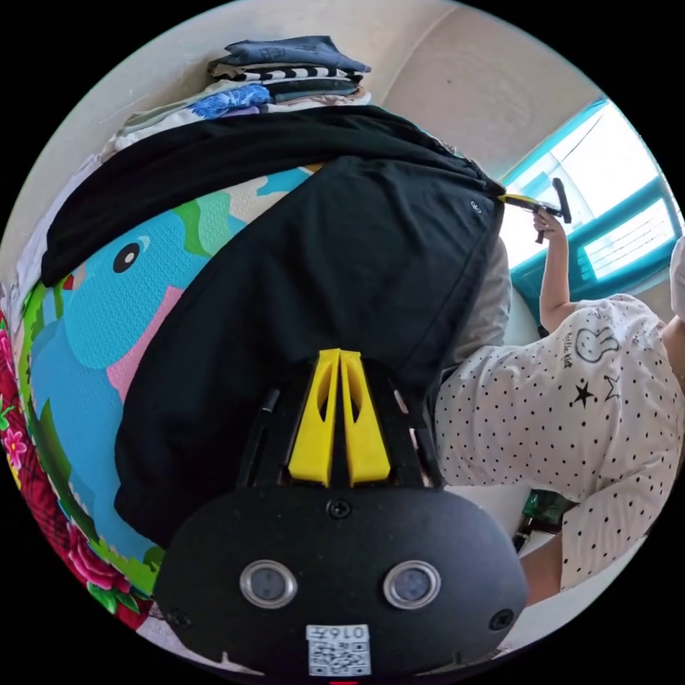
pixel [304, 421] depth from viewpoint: 8 centimetres
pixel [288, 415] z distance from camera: 8 centimetres
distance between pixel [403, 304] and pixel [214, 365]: 20 centimetres
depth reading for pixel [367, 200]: 24 centimetres
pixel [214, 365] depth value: 16 centimetres
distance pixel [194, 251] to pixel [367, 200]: 23 centimetres
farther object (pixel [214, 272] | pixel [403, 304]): Pixel [403, 304]
